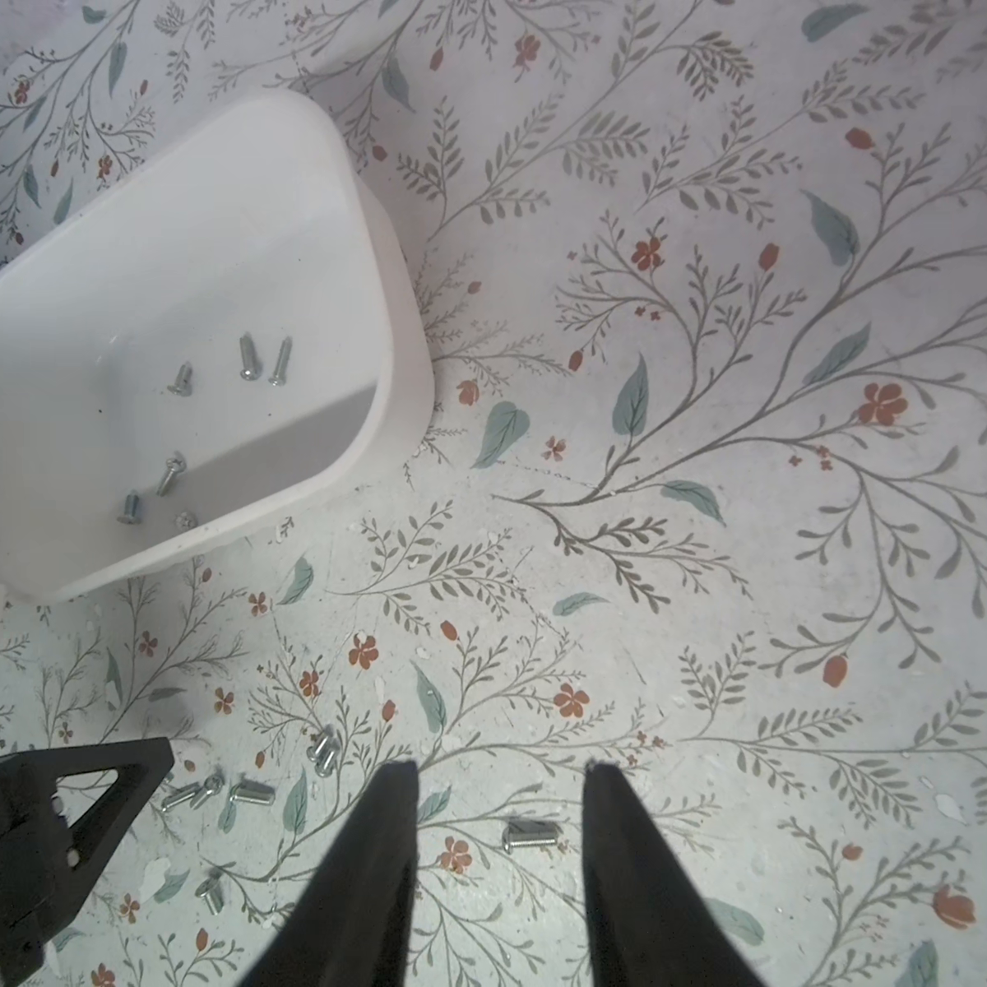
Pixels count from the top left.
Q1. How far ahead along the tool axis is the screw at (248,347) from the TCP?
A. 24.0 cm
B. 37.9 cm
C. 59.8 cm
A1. A

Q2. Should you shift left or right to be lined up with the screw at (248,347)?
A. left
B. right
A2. A

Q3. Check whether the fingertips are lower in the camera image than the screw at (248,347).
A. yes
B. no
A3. A

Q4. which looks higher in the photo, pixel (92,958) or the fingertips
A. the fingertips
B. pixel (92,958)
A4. A

